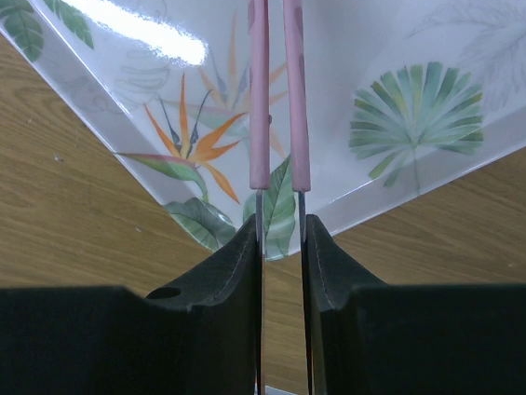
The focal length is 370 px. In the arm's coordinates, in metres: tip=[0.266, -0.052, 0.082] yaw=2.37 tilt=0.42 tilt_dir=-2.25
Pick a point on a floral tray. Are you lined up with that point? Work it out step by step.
Floral tray: at (450, 58)
Going straight down, the gripper lands at: (294, 159)
Error right in the picture ≈ 0.076 m
Error up in the picture ≈ 0.056 m
Picture right, in the arm's axes = (cos(yaw), sin(yaw)) = (cos(2.37), sin(2.37)) = (-0.717, 0.697)
Picture up, in the arm's axes = (-sin(yaw), cos(yaw)) = (-0.697, -0.717)
Move = error right × picture right + error up × picture up = 0.076 × (-0.717, 0.697) + 0.056 × (-0.697, -0.717) = (-0.094, 0.013) m
New position = tip + move = (0.266, -0.052) + (-0.094, 0.013) = (0.172, -0.039) m
Length of the move = √((-0.094)² + 0.013²) = 0.095 m
Lined up (within 0.02 m)? 0.095 ≥ 0.02, so no
